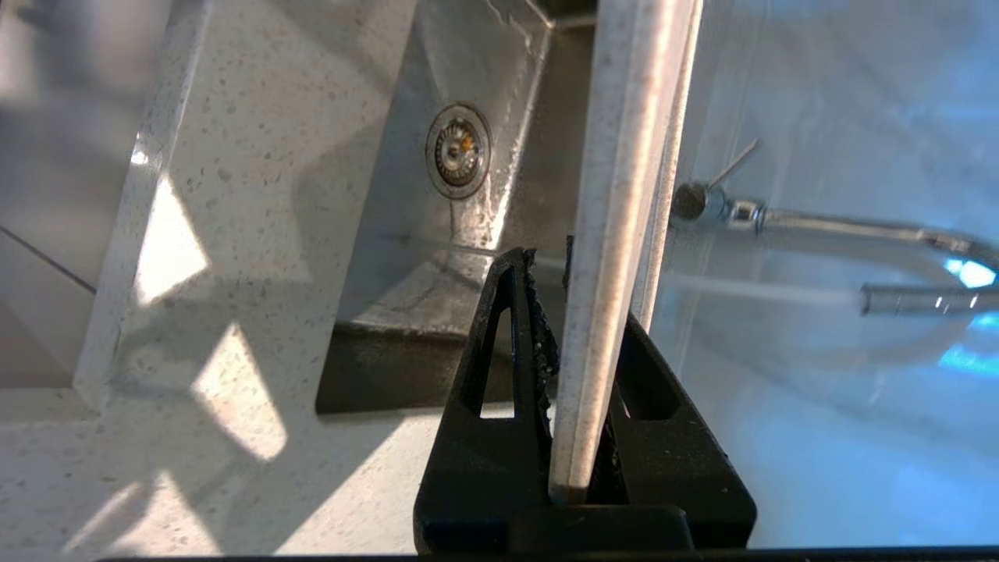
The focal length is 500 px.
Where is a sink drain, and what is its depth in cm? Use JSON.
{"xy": [459, 135], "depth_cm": 62.4}
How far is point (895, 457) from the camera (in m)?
0.534
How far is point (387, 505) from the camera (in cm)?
34.3
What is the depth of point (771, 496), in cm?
60.2
